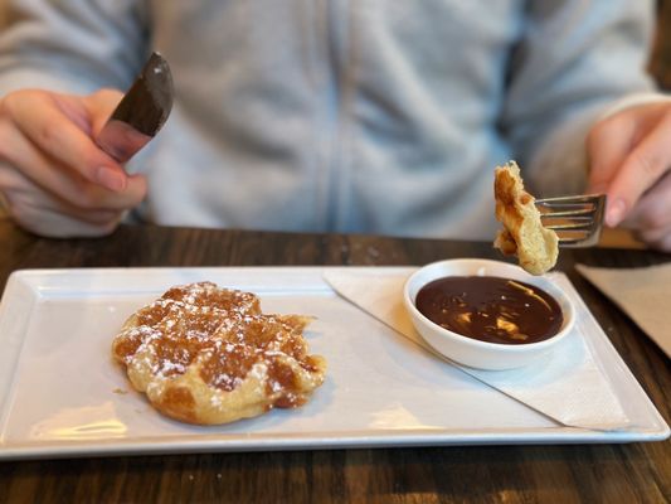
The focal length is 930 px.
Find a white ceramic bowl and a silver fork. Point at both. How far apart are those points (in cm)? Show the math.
White ceramic bowl: pixel (473, 345), depth ≈ 44.0 cm
Silver fork: pixel (574, 218), depth ≈ 51.2 cm
Offset across the image ≈ 9.1 cm
Depth offset = 51.2 − 44.0 = 7.2 cm
Straight-line distance = √(offset across the image² + depth offset²) = √(9.1² + 7.2²) = 11.6 cm
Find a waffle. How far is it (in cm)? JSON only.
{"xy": [215, 355], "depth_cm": 42.8}
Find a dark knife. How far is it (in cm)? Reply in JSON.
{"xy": [139, 111], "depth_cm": 45.9}
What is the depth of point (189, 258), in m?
0.553
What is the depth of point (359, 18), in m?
0.612
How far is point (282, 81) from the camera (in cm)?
63.3
